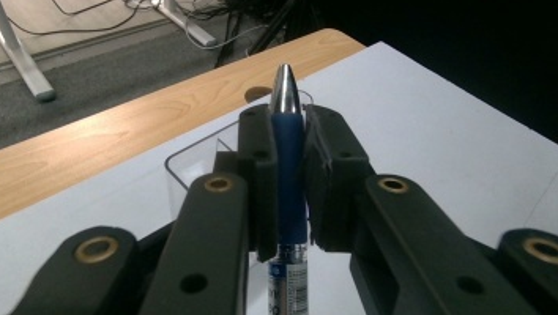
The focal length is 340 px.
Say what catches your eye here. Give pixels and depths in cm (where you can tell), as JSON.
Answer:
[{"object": "pen", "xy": [289, 174], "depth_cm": 10.5}, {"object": "clear plastic box", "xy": [197, 156]}]

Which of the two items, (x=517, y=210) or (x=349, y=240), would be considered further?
(x=517, y=210)

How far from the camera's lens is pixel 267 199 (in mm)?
84

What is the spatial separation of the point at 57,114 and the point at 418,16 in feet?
4.15

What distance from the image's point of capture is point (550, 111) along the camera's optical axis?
874 millimetres

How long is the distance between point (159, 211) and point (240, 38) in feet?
5.12

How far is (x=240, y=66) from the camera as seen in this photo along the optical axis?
492 mm

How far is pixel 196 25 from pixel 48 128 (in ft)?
2.81

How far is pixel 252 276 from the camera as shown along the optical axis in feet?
0.87

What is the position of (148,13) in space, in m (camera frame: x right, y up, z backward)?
(-0.675, 0.747, -1.757)

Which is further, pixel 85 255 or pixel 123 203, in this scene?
pixel 123 203

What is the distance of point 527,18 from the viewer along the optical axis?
86.8 centimetres

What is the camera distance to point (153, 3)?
5.843 ft

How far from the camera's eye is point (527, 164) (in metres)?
0.43

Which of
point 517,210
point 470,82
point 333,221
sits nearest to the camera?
point 333,221

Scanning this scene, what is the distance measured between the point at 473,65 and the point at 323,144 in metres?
1.08

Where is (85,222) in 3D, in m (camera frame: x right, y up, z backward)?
(-0.158, -0.054, -0.271)

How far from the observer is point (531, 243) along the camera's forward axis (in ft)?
0.22
